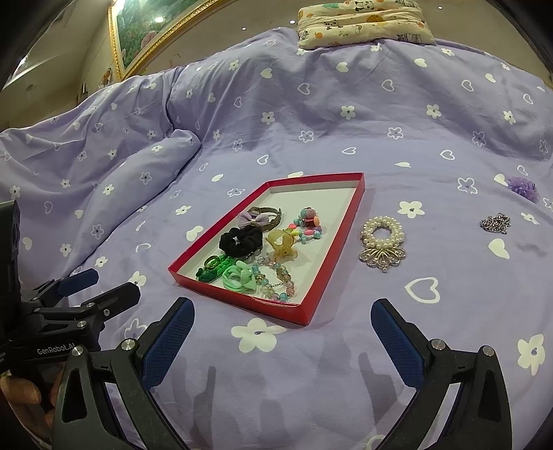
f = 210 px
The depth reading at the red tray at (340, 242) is 23.5 cm.
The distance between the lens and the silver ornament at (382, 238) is 24.1 cm.
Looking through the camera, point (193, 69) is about 67.1 cm away.
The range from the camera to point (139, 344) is 6.5 cm.
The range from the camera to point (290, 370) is 12.8 cm.
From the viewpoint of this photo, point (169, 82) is 71.5 cm away.
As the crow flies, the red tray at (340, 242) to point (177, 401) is 22.7 cm.
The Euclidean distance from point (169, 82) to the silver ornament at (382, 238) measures 110.6 cm.
